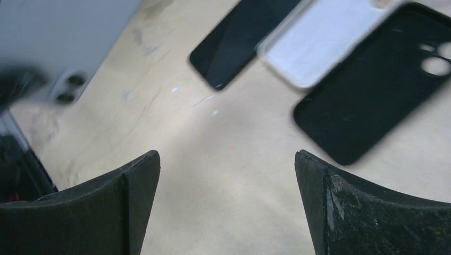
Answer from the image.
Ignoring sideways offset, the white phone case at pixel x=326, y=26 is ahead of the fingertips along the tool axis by 151 mm.
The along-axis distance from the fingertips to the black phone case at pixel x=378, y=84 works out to 80 mm.
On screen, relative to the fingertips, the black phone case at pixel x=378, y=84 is higher.
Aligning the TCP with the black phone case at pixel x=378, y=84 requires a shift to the right.
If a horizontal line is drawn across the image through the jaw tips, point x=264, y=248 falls below it.
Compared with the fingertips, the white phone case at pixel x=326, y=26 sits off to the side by 101 mm right.
